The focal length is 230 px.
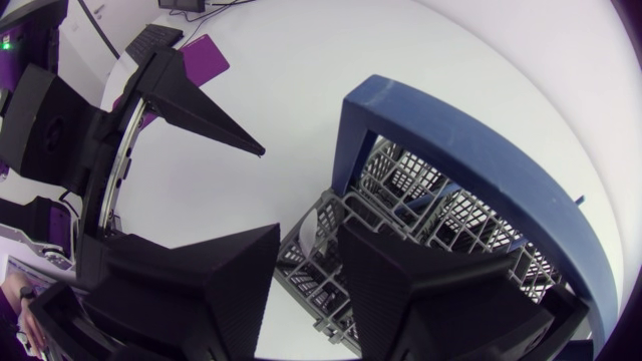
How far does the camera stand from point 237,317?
0.223ft

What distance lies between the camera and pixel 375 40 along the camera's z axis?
39.7 cm

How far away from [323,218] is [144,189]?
333mm

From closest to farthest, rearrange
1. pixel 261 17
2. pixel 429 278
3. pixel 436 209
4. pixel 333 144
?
pixel 429 278 → pixel 436 209 → pixel 333 144 → pixel 261 17

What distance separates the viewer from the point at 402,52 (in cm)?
37.3

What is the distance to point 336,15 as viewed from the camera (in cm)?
46.3

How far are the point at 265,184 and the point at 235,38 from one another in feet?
1.33

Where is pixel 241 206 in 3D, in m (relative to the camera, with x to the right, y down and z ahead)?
(-0.089, 0.047, 0.277)

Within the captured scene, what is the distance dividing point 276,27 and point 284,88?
0.770ft

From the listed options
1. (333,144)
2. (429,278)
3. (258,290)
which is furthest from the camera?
(333,144)

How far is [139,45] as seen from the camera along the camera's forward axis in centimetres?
58.8

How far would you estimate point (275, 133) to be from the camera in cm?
31.9

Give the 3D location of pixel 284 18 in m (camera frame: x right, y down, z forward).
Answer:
(-0.069, -0.380, 0.484)

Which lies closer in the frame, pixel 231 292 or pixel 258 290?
pixel 231 292

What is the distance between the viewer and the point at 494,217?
12.2 centimetres

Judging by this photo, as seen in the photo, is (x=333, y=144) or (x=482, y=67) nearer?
(x=333, y=144)

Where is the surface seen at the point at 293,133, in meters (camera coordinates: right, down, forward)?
(-0.026, -0.049, 0.315)

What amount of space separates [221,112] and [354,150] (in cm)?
7.8

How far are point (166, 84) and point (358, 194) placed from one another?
0.13 metres

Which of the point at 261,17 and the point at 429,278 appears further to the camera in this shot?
the point at 261,17

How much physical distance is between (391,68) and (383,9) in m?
0.27

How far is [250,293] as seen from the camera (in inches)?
3.24

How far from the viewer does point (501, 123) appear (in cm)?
28.0
